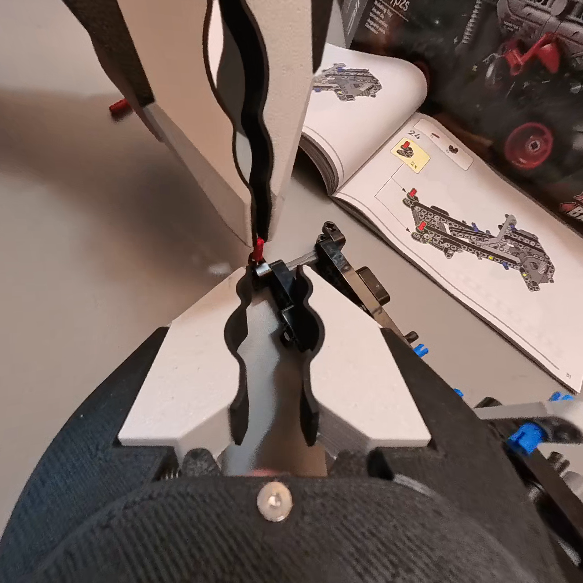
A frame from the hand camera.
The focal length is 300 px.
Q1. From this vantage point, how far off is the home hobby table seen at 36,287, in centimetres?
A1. about 13.5 centimetres

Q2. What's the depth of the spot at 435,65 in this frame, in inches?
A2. about 9.2 inches

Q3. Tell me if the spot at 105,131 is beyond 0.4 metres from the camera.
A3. no

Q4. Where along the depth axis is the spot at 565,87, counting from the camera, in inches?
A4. about 8.0 inches

